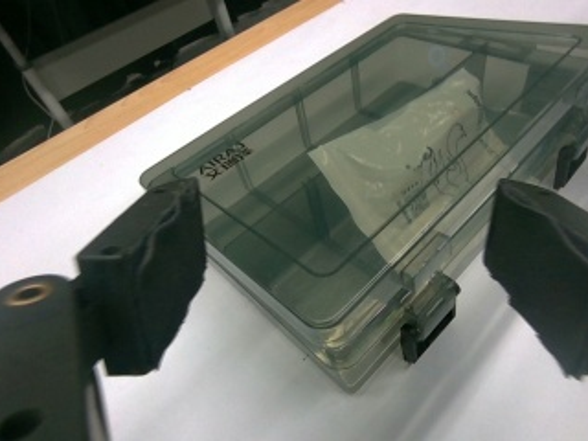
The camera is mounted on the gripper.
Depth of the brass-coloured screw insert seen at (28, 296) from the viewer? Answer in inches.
2.8 inches.
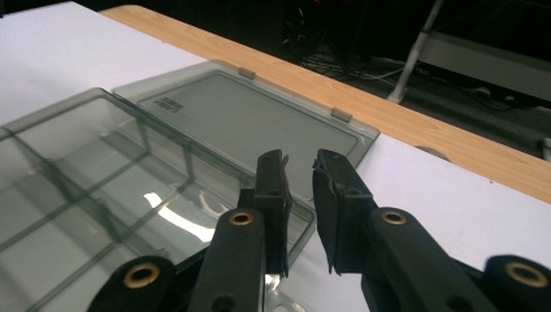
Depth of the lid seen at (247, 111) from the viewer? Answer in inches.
11.1 inches.
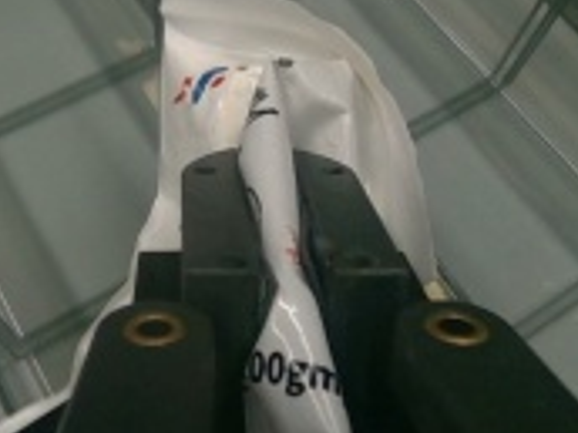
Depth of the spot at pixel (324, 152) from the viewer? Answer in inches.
4.5 inches.
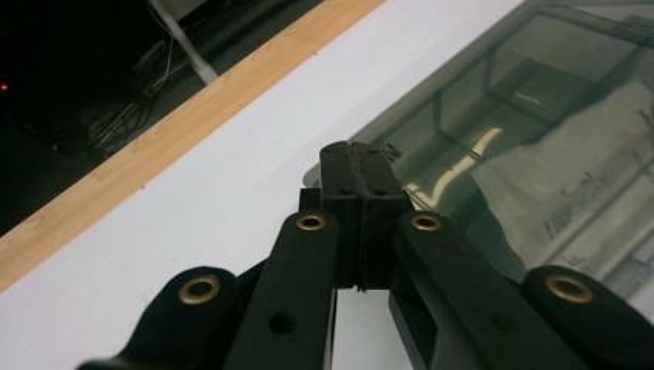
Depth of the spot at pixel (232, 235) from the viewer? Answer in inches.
9.4 inches.
